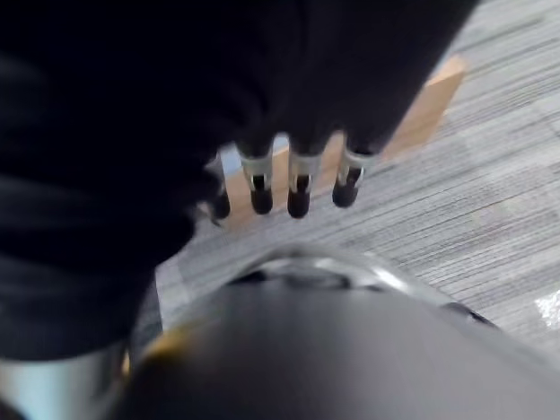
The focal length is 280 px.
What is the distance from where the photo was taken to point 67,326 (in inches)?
2.93

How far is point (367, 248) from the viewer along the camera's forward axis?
56.9cm

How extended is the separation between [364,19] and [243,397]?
122mm

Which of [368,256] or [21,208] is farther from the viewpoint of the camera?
[368,256]

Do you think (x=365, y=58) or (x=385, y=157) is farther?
(x=385, y=157)

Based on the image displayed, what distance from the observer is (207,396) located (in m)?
0.10

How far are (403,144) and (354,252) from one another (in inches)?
9.43

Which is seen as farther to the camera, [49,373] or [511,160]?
[511,160]

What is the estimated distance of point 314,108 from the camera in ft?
0.30

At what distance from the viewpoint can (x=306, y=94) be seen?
0.09 m

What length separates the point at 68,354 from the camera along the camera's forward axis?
7.8 cm

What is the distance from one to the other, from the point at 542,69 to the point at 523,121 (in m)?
0.13

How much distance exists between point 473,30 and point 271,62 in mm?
829

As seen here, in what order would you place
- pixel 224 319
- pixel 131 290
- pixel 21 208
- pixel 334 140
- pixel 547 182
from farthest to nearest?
pixel 547 182
pixel 334 140
pixel 224 319
pixel 131 290
pixel 21 208

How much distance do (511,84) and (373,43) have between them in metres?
0.74

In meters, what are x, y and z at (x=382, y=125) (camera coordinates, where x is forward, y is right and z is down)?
(0.109, 0.038, -0.031)

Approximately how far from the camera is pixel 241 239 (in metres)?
0.62

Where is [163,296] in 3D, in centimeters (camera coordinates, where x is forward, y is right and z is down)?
(60.6, -25.6, 19.1)

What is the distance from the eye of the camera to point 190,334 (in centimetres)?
12.9

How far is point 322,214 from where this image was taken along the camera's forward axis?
608 mm

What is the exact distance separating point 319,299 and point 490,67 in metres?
0.72

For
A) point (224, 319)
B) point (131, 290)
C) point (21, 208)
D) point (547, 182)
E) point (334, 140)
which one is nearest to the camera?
point (21, 208)

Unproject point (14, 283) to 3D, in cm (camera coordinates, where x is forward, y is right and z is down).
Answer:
(6.4, -6.4, 1.8)
